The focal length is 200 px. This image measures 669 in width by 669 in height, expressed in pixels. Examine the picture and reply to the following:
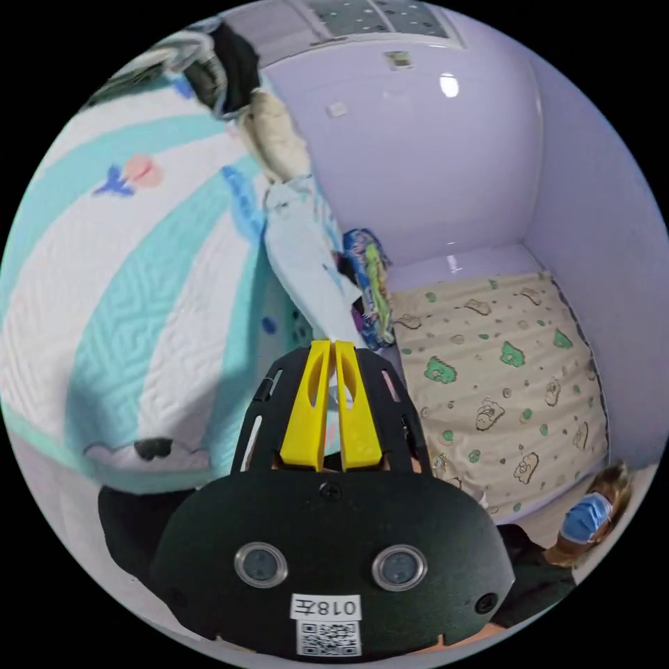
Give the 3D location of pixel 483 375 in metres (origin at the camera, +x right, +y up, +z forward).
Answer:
(1.283, -0.303, 1.407)

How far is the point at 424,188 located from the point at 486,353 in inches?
64.82

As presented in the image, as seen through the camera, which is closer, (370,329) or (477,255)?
(370,329)

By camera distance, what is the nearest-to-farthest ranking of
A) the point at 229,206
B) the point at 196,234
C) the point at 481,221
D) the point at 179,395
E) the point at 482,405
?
1. the point at 179,395
2. the point at 196,234
3. the point at 229,206
4. the point at 482,405
5. the point at 481,221

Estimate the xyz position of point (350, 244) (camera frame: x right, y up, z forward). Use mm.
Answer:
(131, 880, 1685)

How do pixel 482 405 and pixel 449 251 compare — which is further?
pixel 449 251

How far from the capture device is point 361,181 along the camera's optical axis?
1378 millimetres

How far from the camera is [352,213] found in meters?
1.666

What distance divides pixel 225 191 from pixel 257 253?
14.8cm

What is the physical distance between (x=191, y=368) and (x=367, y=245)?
1.889 metres

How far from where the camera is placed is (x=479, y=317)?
5.254ft

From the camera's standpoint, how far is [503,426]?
118.5cm

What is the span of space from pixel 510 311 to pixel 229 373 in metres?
2.310

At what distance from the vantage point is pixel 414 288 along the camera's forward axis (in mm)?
2025

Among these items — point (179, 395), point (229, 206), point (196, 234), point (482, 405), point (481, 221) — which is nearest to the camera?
point (179, 395)

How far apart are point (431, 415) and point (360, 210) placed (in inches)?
77.52

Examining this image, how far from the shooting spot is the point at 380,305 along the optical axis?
149.7 cm

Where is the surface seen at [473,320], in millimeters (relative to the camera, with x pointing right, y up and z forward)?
(1317, 188, 1614)

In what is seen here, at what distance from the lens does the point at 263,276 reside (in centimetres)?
37.1

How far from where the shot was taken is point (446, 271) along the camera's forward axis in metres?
2.004

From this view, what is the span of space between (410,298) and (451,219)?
3.433ft

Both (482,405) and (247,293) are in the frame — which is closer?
(247,293)

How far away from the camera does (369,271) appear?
163.8cm
